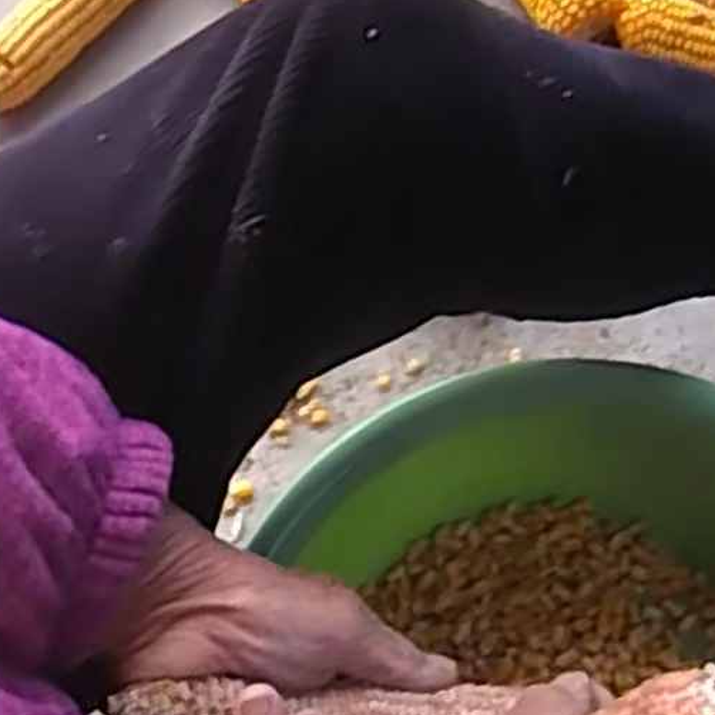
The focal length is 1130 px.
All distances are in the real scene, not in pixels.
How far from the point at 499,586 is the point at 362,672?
0.230 m

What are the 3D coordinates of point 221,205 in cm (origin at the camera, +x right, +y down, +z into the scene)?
(-4.4, -4.9, 36.5)

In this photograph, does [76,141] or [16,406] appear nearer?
[16,406]

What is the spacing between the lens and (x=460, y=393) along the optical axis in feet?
1.768

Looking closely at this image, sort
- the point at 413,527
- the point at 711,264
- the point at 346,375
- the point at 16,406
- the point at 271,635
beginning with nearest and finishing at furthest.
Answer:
the point at 16,406 → the point at 271,635 → the point at 711,264 → the point at 413,527 → the point at 346,375

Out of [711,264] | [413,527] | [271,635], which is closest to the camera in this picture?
[271,635]

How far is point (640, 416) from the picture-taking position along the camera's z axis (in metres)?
0.557

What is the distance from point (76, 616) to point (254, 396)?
0.356 ft

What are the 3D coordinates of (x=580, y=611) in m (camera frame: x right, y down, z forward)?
(0.122, 0.139, 0.618)

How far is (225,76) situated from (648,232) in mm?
224

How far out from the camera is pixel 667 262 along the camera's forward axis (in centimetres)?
52.6

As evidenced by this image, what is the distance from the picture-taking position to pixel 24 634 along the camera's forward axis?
0.352 m

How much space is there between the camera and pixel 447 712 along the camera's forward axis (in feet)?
1.362

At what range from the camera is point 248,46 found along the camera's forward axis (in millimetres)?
372

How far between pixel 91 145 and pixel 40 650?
164 mm

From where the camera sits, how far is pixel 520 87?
0.392 metres

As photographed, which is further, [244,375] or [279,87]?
[244,375]

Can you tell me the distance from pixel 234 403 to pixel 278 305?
0.045 metres

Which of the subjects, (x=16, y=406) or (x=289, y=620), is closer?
(x=16, y=406)

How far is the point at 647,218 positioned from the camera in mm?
495

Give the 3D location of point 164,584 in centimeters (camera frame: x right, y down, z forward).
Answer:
(-6.5, 7.6, 38.5)

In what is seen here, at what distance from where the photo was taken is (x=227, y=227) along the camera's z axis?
14.30 inches

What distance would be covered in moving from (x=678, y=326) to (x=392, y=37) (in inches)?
14.93
